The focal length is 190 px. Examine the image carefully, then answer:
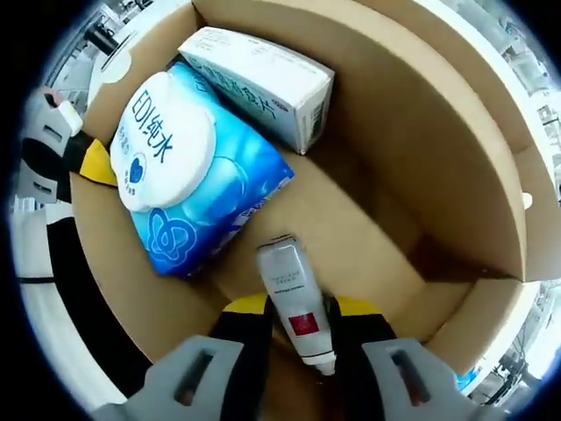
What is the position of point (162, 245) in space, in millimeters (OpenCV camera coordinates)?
(-71, 16, 80)

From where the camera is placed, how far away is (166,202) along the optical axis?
7.3cm

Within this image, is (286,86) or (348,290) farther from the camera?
(348,290)

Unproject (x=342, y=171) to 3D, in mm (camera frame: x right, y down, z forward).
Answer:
(34, -31, 127)

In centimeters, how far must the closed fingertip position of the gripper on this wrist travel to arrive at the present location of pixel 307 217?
5.3

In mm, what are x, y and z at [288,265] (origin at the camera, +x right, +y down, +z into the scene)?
(-3, 26, 95)

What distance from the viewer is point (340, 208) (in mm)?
127

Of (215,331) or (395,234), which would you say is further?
(395,234)

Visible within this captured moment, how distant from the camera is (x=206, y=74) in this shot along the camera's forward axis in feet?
0.29

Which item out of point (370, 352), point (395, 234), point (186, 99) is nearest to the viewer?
point (370, 352)

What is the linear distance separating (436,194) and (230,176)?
104 millimetres

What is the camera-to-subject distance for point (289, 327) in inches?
3.80

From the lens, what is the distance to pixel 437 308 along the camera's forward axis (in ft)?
0.29

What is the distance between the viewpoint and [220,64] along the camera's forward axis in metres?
0.07

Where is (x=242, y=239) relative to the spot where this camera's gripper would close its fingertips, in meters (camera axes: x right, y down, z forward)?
(-0.049, -0.037, 0.002)

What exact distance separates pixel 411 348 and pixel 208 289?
0.437 ft

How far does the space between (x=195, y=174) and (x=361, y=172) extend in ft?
0.35

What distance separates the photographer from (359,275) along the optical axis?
0.12 metres

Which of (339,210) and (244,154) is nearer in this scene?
(244,154)

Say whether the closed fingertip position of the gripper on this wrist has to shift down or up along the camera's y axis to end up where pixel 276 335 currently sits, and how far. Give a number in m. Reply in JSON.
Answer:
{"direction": "down", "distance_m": 0.042}

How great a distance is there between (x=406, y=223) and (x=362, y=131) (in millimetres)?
78

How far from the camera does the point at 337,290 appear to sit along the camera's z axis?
0.13 metres

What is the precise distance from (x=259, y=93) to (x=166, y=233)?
0.08 meters

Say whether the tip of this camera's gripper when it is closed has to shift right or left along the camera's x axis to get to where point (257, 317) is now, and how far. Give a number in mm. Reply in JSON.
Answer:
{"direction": "left", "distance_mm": 29}

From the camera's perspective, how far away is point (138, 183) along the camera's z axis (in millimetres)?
73

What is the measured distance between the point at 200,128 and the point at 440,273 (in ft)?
0.61

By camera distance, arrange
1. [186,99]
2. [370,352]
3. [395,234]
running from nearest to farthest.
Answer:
[370,352], [186,99], [395,234]
